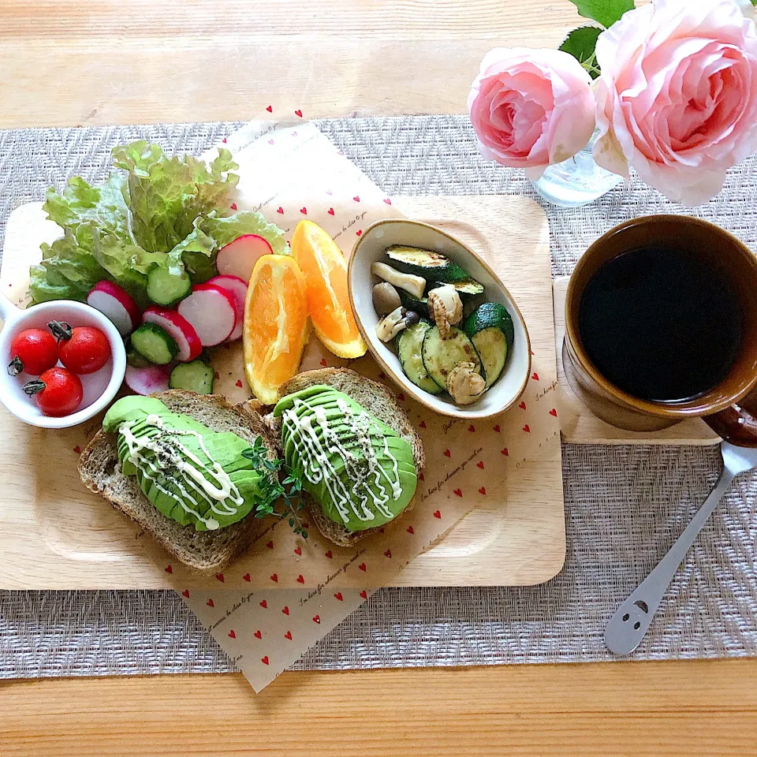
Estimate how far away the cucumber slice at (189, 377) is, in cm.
52.6
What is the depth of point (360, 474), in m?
0.515
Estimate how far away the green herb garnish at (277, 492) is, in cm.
49.2
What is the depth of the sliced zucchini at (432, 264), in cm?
50.5
